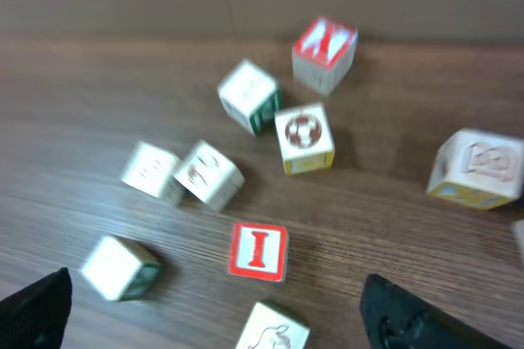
Q1. aim check on the green-marked cube at pixel (120, 268), tolerance 4 centimetres
[A] No [B] Yes
A1. [A]

Q2. Estimate the sideways and vertical offset of the pale cube at pixel (302, 126) from the gripper's line of sight.
[A] 5.3 centimetres to the right and 1.7 centimetres up [B] 5.3 centimetres to the left and 1.7 centimetres up
A2. [A]

Q3. Along the gripper's pointing direction, how far is the fingertip plane from the green-marked cube at pixel (120, 268)?
[A] 5.0 centimetres [B] 8.3 centimetres [C] 13.6 centimetres
A3. [B]

Q4. Approach-axis distance from fingertips to the pale cube at pixel (302, 126), please.
[A] 38.9 centimetres [B] 11.9 centimetres [C] 21.5 centimetres
A4. [B]

